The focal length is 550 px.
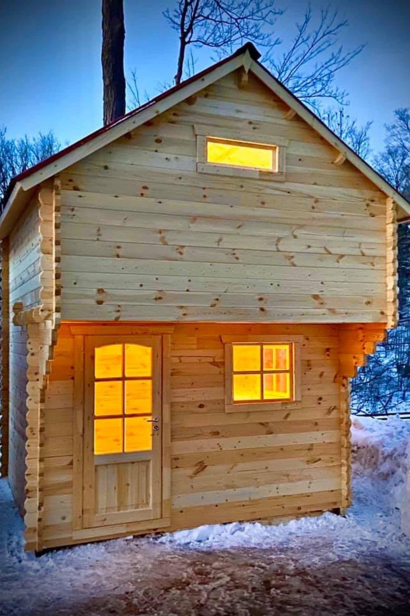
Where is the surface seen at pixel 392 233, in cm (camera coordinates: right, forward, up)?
(207, 605, 82)

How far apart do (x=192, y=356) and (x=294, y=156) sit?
8.06 feet

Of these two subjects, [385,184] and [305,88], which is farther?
[305,88]

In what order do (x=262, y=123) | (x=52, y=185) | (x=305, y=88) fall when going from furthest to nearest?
(x=305, y=88)
(x=262, y=123)
(x=52, y=185)

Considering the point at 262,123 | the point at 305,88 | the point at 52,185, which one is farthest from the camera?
the point at 305,88

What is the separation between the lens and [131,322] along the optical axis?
5910mm

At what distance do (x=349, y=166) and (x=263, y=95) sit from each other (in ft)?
3.99

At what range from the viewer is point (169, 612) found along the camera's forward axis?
4.41m

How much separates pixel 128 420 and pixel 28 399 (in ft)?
3.49

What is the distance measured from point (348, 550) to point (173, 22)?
10.9 metres

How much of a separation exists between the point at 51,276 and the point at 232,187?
199 centimetres

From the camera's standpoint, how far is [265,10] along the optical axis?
13.2m

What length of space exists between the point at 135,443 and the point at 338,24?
1305 cm

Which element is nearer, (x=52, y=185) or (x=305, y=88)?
(x=52, y=185)

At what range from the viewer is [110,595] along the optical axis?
466cm

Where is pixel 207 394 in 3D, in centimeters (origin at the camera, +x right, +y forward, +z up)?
(3, 626, -98)

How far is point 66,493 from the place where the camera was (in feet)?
18.5

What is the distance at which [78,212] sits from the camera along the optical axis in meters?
4.88

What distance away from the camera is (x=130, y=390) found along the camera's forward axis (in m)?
5.95

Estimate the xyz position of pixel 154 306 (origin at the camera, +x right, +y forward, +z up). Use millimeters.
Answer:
(-475, 5117, 14)

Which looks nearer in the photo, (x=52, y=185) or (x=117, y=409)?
(x=52, y=185)

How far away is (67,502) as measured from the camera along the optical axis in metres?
5.64

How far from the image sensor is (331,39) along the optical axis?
14.2 m
